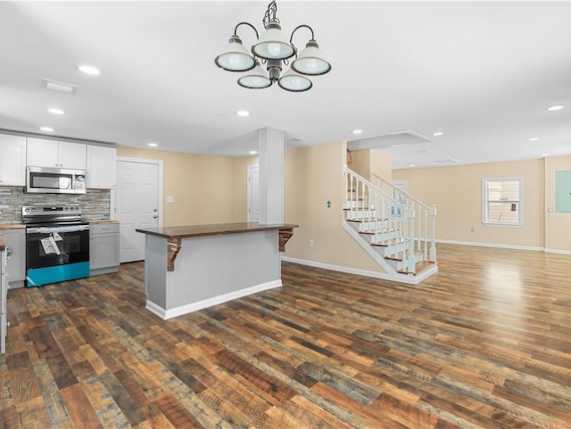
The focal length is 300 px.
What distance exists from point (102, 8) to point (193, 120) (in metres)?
2.30

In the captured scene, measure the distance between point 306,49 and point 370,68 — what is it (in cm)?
98

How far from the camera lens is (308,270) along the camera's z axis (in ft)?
18.0

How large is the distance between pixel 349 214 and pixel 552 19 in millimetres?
3794

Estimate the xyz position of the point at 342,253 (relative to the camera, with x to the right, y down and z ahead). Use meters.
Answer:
(1.02, 0.70, 5.38)

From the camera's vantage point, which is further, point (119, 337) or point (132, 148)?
point (132, 148)

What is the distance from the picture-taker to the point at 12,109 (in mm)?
3609

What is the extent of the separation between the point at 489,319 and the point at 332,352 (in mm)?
1874

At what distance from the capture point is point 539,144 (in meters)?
5.57

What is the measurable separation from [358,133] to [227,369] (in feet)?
12.5

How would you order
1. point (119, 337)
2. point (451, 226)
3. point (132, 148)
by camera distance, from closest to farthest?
point (119, 337) < point (132, 148) < point (451, 226)

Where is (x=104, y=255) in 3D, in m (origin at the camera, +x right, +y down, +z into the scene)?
(-3.05, 0.70, 5.18)

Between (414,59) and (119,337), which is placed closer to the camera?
(414,59)

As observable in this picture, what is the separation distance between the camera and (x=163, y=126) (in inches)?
172

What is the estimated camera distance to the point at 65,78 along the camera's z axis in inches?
108

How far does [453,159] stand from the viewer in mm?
7522

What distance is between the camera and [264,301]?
12.4 ft

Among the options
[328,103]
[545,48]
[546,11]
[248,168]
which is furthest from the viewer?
[248,168]

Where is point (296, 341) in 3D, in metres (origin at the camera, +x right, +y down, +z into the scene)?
(0.10, 1.12, 2.68)

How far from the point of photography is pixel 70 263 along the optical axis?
4778 mm

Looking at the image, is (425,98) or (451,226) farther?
(451,226)

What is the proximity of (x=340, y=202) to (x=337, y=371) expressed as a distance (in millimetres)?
3478

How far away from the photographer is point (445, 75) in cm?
260
